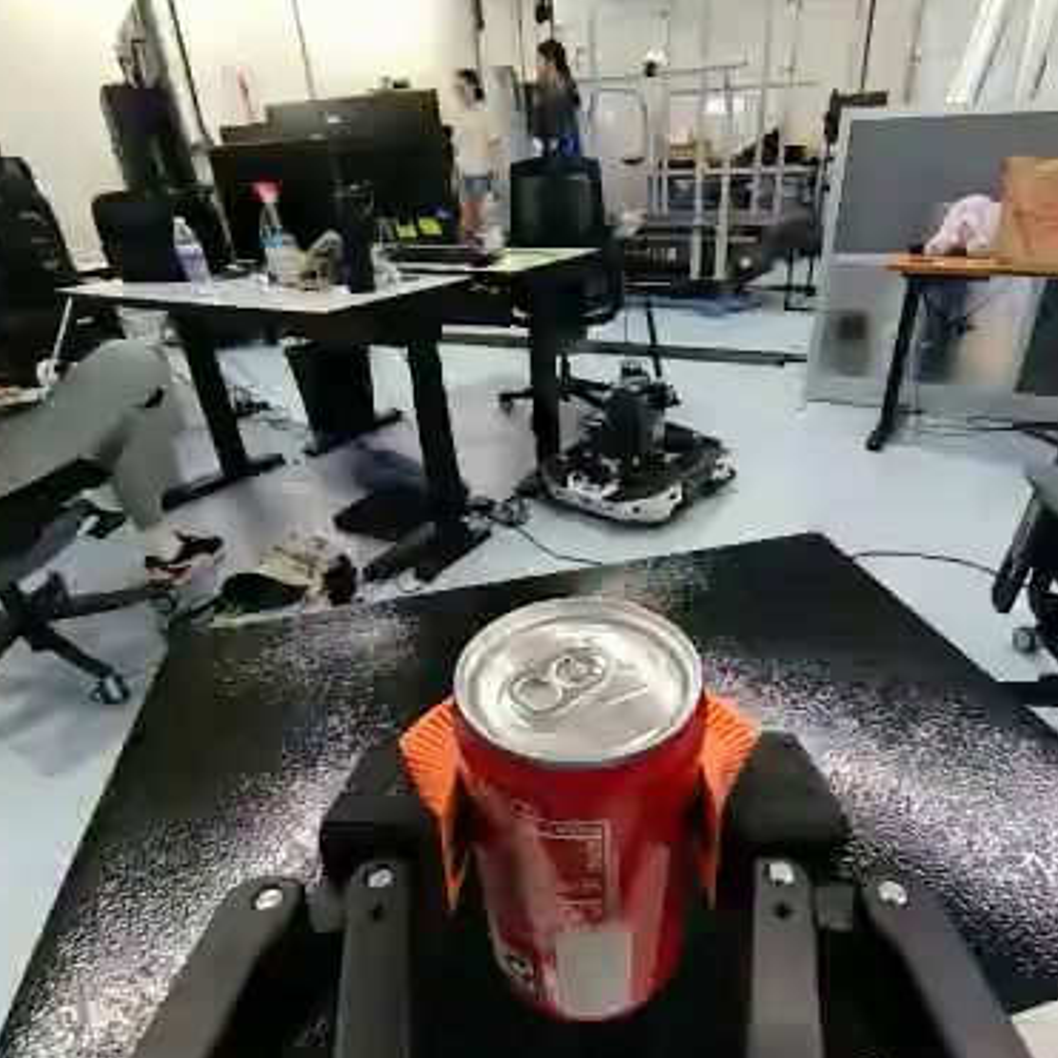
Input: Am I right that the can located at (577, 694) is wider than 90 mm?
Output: no
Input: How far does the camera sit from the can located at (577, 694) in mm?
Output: approximately 145 mm
